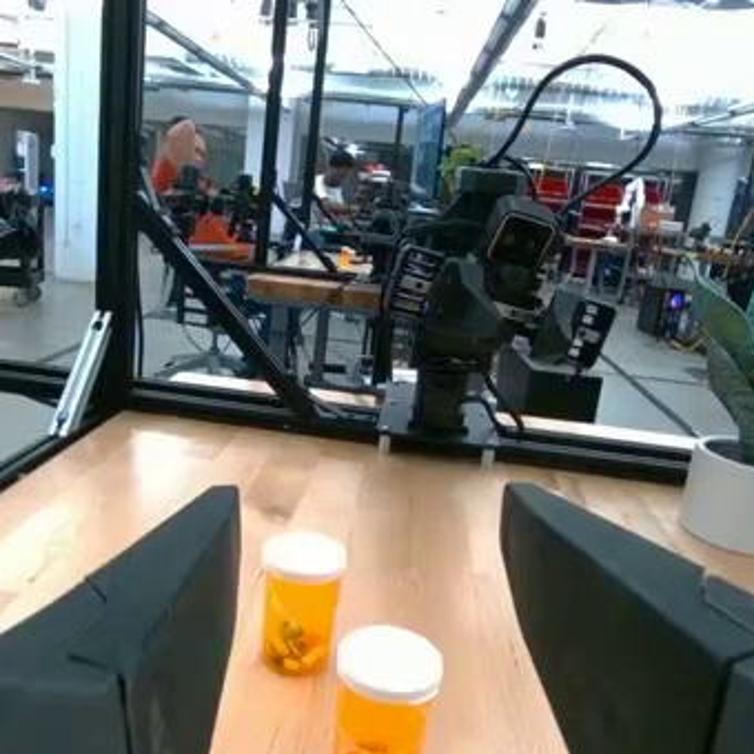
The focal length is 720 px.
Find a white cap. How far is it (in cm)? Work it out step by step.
Position in the image: (391, 661)
Edges: (337, 659), (443, 669)
Size in the image = sqrt((443 - 337)**2 + (669 - 659)**2) = 106 px
True size ~ 4.5 cm
Depth = focal length * true size / size in the image = 720 * 4.5 / 106 = 30.6 cm
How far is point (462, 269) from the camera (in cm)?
54.6
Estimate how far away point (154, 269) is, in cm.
99.6
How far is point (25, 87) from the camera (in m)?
4.57
